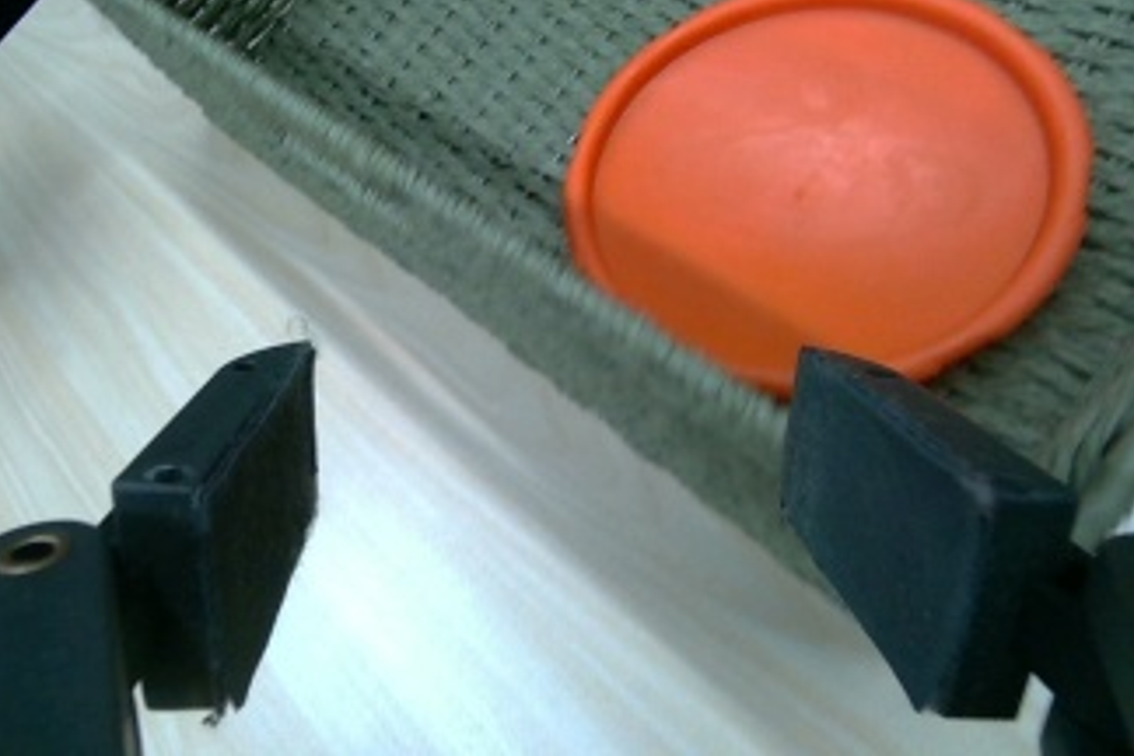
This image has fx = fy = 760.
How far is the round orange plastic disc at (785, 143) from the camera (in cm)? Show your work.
Physical size ≈ 14.4 cm
Edges: (646, 53), (1037, 307)
Apparent size = √((1037 - 646)² + (307 - 53)²) = 466 px
Depth = focal length · physical size / apparent size = 760 · 14.4 / 466 = 23.5 cm
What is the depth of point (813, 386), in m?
0.09
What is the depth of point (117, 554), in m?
0.07
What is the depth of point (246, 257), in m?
0.35
